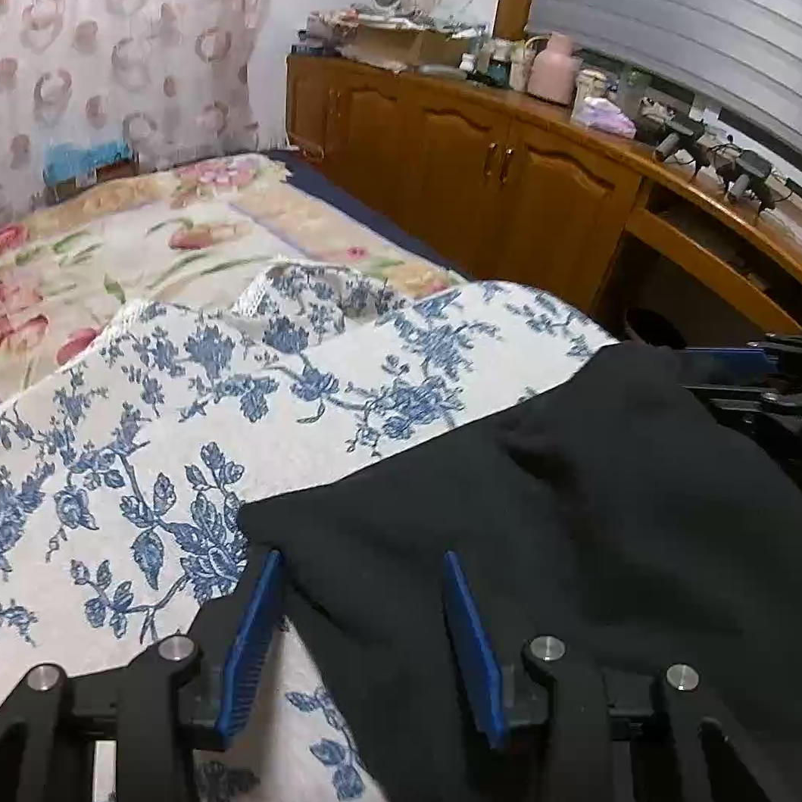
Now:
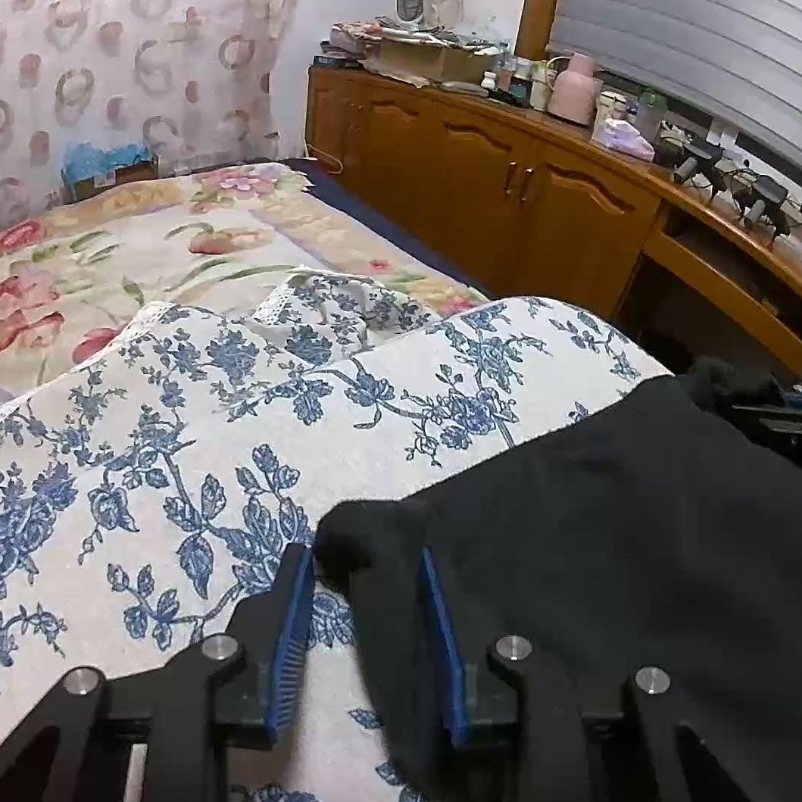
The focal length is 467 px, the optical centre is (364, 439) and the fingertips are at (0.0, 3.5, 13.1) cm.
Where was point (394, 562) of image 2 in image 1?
[323, 550]
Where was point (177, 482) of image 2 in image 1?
[132, 481]
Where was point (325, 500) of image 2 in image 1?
[266, 493]
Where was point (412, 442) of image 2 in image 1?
[353, 434]
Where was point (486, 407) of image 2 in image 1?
[431, 396]
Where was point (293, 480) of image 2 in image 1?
[238, 475]
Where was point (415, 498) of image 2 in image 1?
[339, 487]
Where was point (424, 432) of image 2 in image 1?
[366, 424]
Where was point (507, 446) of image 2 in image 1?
[443, 432]
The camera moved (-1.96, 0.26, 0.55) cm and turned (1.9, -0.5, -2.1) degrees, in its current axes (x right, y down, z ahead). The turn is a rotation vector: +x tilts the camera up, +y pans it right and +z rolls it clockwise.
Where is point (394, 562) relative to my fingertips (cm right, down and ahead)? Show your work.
Same point in image 1: (323, 550)
Lens distortion: small
Corrected for the turn = (323, 550) rotated by (-1.9, 0.5, 2.1) degrees = (322, 565)
Shift in x = 322 - 394 = -72 px
Pixels from centre = 322 - 364 = -42 px
Depth = (focal length * move right - pixels from centre * move ahead) / shift = (467 * (-1.96) - (-42) * 0.55) / (-72) = (-915.32 - (-23.1)) / (-72) = -892.22 / (-72) = 12.4 cm
Right of the camera = (x - centre x) * depth / focal length = (394 - 364) * 12.4 / 467 = 0.8 cm
Down from the camera = (y - centre y) * depth / focal length = (562 - 439) * 12.4 / 467 = 3.3 cm
Offset = (right, down, depth) - fingertips = (0.8, 3.3, 12.4) - (0.0, 3.5, 13.1) = (0.8, -0.2, -0.7) cm
Between the fingers? yes
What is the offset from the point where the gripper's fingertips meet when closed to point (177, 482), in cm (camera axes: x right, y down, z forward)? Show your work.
Same point in image 1: (132, 481)
Lens distortion: too large to triangulate
Depth by eye ~ 14.4 cm
Right of the camera ~ -6.1 cm
Down from the camera ~ 1.4 cm
Offset = (right, down, depth) - fingertips = (-6.1, 1.4, 14.4) - (0.0, 3.5, 13.1) = (-6.1, -2.1, 1.3) cm
Between the fingers? no
